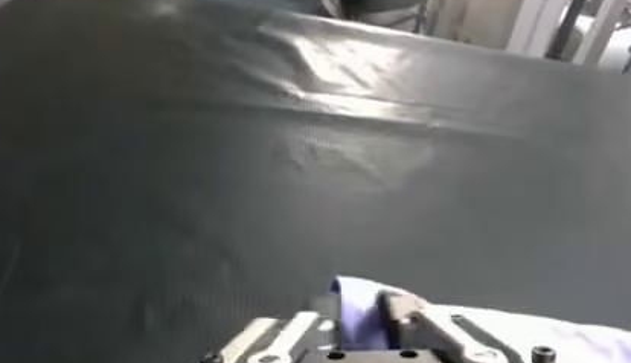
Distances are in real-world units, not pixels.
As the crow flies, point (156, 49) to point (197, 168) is 156 millimetres.
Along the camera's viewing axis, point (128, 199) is 279 millimetres out.
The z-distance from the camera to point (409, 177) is 331 millimetres.
